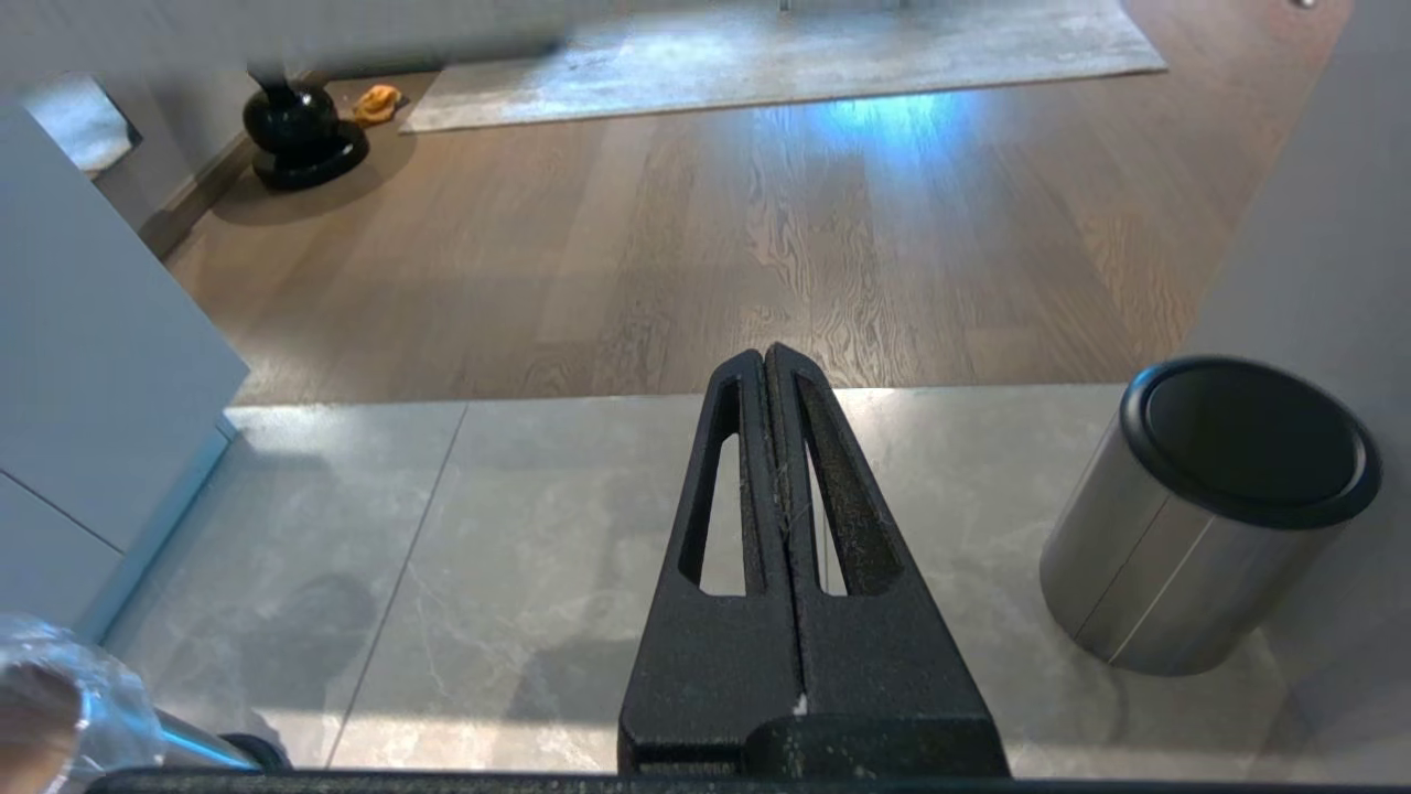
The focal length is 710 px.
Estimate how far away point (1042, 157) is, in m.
1.480
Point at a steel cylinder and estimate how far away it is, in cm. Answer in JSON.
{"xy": [1202, 518], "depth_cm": 60.7}
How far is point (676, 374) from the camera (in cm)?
117.3
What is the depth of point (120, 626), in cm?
96.3
